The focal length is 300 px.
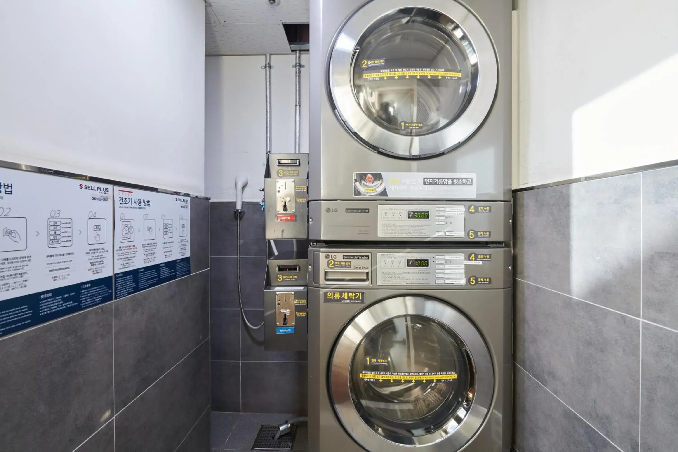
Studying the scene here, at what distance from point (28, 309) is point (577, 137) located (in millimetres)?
1326

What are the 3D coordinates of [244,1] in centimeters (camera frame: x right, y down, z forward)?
(-45, -107, 143)

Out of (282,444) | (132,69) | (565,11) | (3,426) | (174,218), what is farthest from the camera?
(282,444)

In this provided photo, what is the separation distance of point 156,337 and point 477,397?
3.69 feet

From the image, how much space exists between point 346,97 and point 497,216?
2.10 feet

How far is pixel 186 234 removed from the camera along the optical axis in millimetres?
1281

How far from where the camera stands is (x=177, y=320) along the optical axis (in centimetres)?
121

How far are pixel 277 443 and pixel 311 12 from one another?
1.99m

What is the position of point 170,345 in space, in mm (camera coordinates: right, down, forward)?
(-651, 461, 1158)

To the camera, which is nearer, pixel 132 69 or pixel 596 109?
pixel 596 109

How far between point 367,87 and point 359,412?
1.11m

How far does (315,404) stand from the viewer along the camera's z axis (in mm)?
1018

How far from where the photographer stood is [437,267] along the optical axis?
3.30ft

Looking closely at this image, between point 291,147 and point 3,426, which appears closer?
point 3,426

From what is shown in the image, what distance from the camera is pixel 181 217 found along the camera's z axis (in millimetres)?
1246

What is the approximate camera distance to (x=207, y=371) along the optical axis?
4.85ft

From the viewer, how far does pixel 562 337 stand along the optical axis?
0.79m

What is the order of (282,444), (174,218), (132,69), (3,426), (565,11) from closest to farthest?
(3,426), (565,11), (132,69), (174,218), (282,444)

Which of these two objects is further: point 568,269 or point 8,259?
point 568,269

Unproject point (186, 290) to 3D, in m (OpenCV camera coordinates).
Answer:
(-0.65, 0.27, 1.27)

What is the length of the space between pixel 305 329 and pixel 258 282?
798 mm

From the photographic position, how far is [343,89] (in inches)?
39.4

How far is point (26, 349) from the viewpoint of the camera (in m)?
0.64
